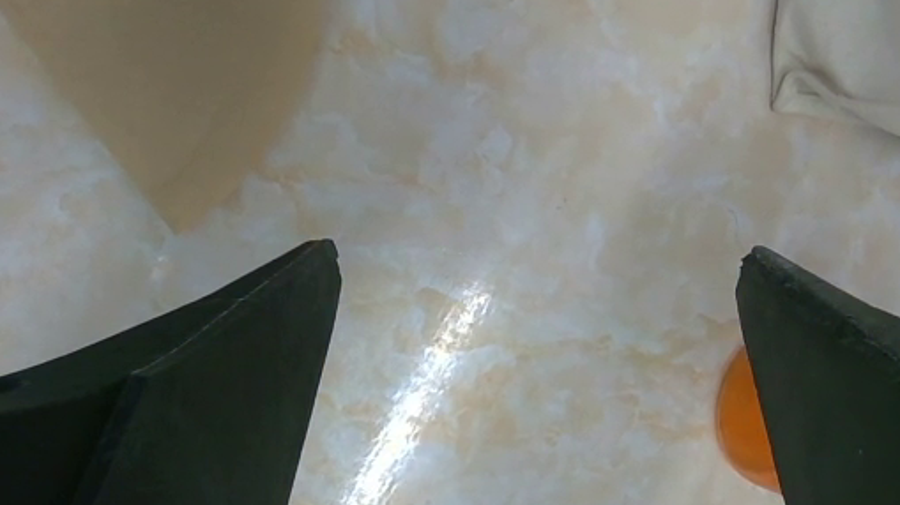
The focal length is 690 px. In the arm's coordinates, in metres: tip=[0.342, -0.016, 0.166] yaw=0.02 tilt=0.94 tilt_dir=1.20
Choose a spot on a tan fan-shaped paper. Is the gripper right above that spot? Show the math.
Tan fan-shaped paper: pixel (168, 16)
Going straight down, the gripper lands at: (369, 213)
Error right in the picture ≈ -0.073 m
Error up in the picture ≈ 0.074 m
Picture right, in the arm's axes = (cos(yaw), sin(yaw)) = (cos(0.02), sin(0.02)) = (1.000, 0.020)
Picture up, in the arm's axes = (-sin(yaw), cos(yaw)) = (-0.020, 1.000)
Move = error right * picture right + error up * picture up = -0.073 * (1.000, 0.020) + 0.074 * (-0.020, 1.000) = (-0.074, 0.073) m
New position = tip + move = (0.342, -0.016) + (-0.074, 0.073) = (0.268, 0.057) m
Length of the move = sqrt((-0.074)^2 + 0.073^2) = 0.104 m
Lined up (within 0.02 m)? 0.104 >= 0.02, so no
